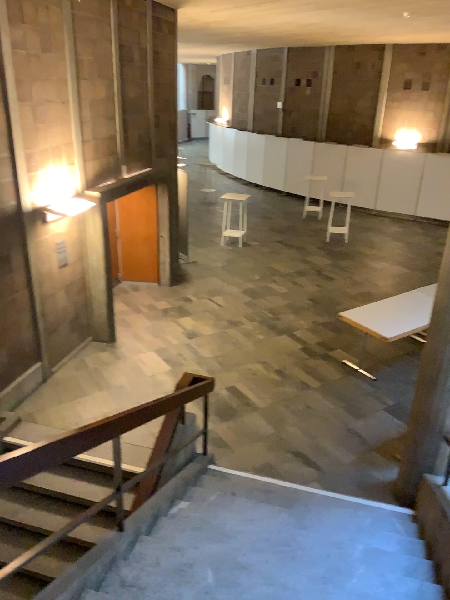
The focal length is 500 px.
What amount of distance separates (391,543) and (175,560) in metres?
1.68

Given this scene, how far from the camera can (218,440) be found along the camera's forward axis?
499 centimetres

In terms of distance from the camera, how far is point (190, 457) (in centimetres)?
463

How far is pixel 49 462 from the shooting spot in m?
2.13

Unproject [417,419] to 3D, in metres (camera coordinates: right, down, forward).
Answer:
(1.69, 1.10, 4.34)

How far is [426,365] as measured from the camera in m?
4.23

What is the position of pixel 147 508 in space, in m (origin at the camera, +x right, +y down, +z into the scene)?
(-0.54, 1.52, 3.50)

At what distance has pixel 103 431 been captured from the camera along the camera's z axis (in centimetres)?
260

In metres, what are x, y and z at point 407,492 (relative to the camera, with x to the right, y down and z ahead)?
(1.66, 1.80, 4.48)

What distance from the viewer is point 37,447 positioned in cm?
208

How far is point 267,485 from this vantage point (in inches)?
177

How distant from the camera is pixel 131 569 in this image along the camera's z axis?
107 inches

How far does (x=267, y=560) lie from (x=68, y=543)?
3.97 feet

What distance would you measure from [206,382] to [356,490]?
196cm

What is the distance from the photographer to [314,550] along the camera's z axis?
132 inches
